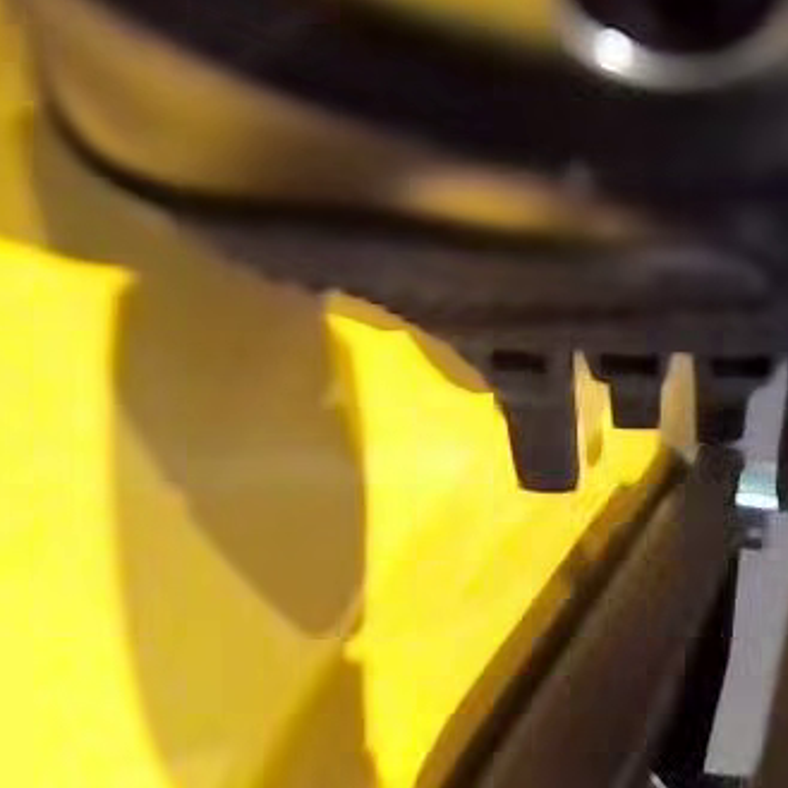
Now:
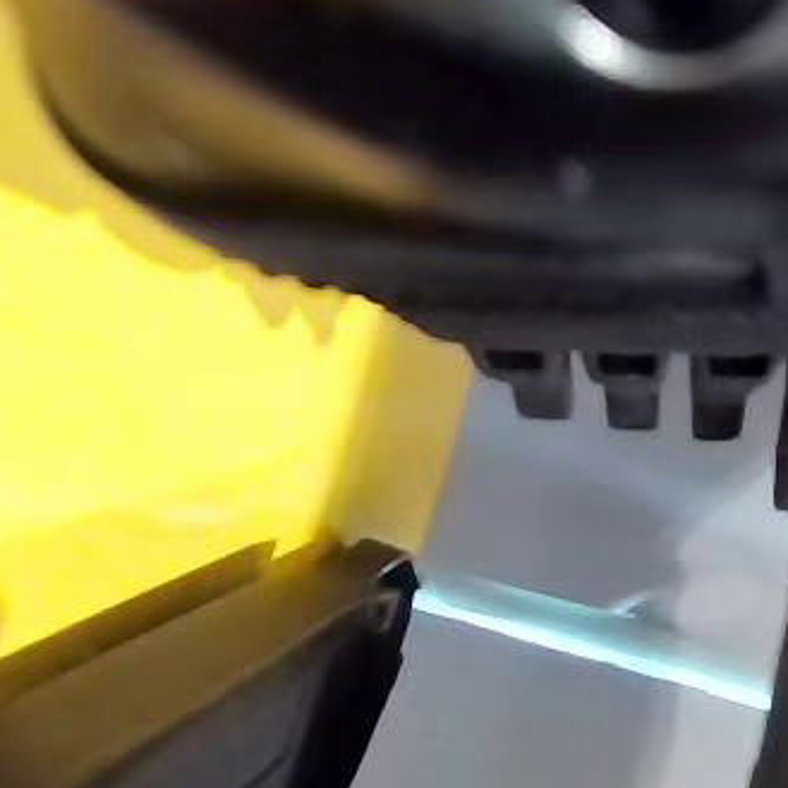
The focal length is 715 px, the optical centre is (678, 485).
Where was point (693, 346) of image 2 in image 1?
on the gripper
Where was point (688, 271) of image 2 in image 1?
on the gripper
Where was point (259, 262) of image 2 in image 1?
on the gripper
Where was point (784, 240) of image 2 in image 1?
on the gripper
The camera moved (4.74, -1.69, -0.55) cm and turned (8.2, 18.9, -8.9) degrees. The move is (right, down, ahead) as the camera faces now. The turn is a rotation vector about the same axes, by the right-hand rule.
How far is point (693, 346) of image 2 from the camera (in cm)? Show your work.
In image 1: it moves with the camera, so can't triangulate
Depth ≈ 7.7 cm
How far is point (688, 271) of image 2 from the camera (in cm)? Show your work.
In image 1: it moves with the camera, so can't triangulate
Depth ≈ 5.9 cm
